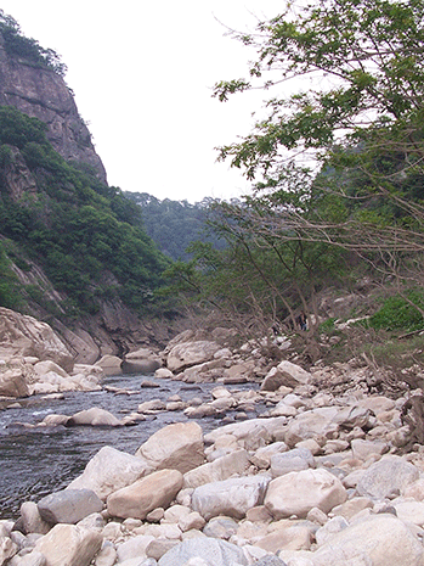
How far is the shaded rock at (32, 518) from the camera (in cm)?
484.4
